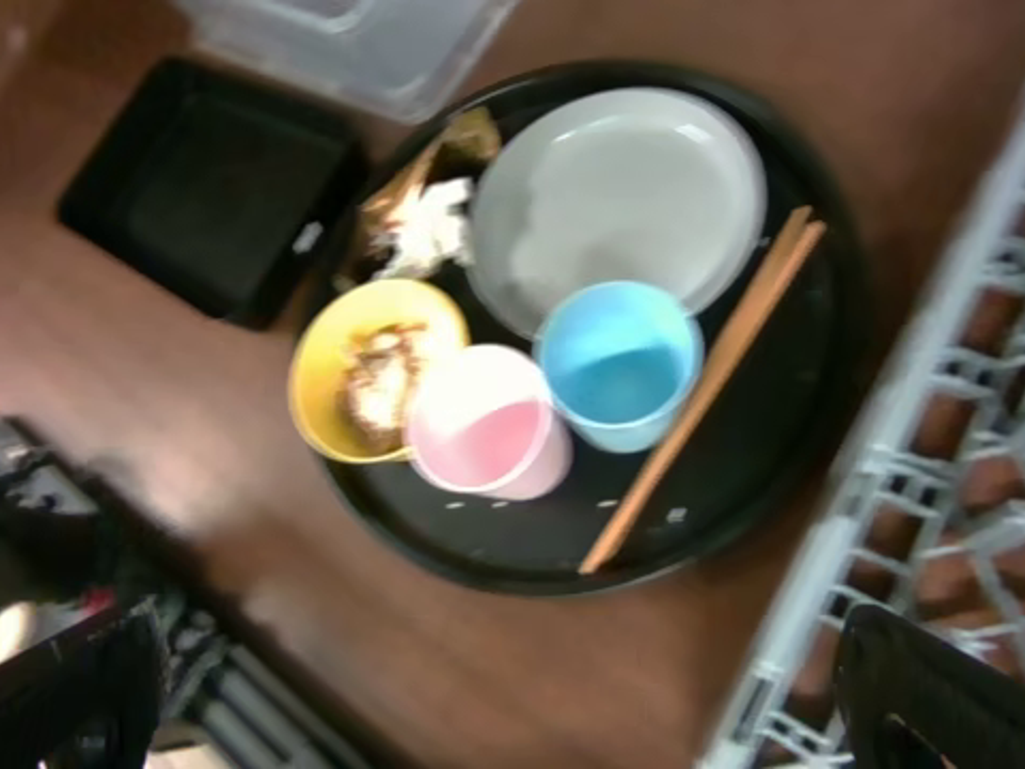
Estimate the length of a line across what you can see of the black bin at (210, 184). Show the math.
True size ≈ 19.7 cm
Edge pixels: (152, 280), (277, 91)
Size in pixels = √((277 − 152)² + (280 − 91)²) = 227 px
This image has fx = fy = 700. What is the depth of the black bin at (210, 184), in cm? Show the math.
Depth = focal length × true size ÷ size in pixels = 700 × 19.7 ÷ 227 = 60.7 cm
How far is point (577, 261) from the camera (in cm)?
45.9
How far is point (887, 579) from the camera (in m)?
0.332
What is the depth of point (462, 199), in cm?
46.8
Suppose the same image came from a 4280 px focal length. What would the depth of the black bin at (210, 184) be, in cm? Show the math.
Depth = focal length × true size ÷ size in pixels = 4280 × 19.7 ÷ 227 = 371.4 cm
